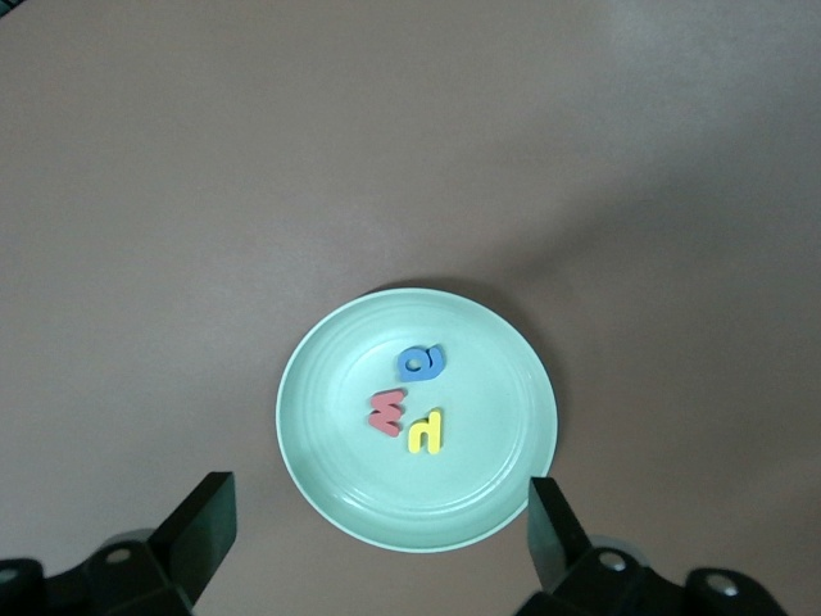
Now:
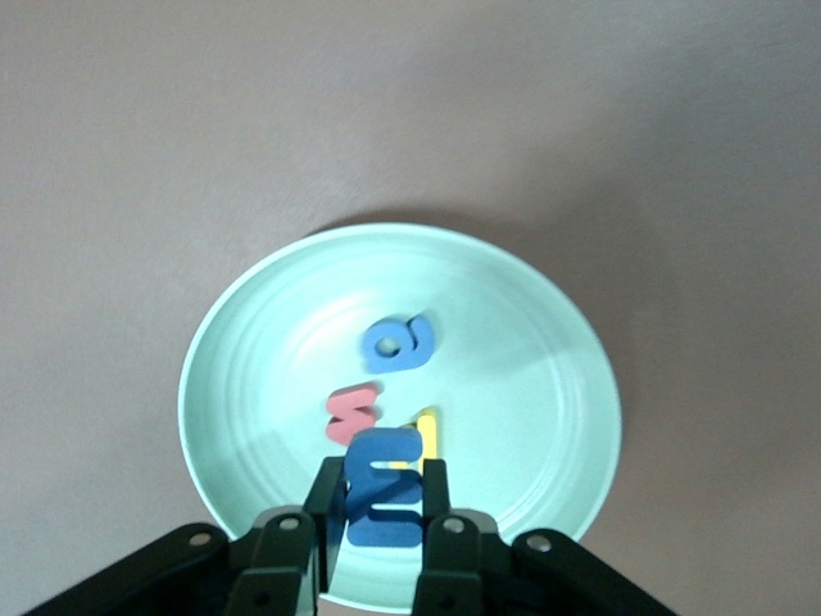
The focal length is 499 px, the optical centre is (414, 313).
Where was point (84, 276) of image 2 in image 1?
[220, 308]
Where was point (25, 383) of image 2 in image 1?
[167, 376]
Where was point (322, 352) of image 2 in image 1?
[370, 366]
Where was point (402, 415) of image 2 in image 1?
[419, 411]
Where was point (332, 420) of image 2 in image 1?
[373, 411]
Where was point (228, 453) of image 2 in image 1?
[301, 431]
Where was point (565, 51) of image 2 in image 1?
[529, 195]
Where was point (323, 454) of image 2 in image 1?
[365, 434]
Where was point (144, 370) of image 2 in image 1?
[249, 372]
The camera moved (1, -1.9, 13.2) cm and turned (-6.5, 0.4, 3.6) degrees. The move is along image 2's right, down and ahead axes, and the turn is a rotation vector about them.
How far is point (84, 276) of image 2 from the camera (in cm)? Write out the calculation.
In image 1: (220, 308)
Lens distortion: small
With the camera's turn undone = (220, 308) rotated by (6.5, -0.4, -3.6) degrees = (213, 263)
Disparity in x = 213 - 84 = 129 px
Pixels from centre = 213 - 414 = -201 px
Depth = (focal length × move right - pixels from centre × move ahead) / disparity = (499 × 1 - (-201) × 13.2) / 129 = (499 - (-2653.2)) / 129 = 3152.2 / 129 = 24.4 cm
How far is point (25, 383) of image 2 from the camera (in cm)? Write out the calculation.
In image 1: (167, 376)
Lens distortion: small
With the camera's turn undone = (167, 376) rotated by (6.5, -0.4, -3.6) degrees = (168, 335)
Disparity in x = 168 - 25 = 143 px
Pixels from centre = 168 - 414 = -246 px
Depth = (focal length × move right - pixels from centre × move ahead) / disparity = (499 × 1 - (-246) × 13.2) / 143 = (499 - (-3247.2)) / 143 = 3746.2 / 143 = 26.2 cm
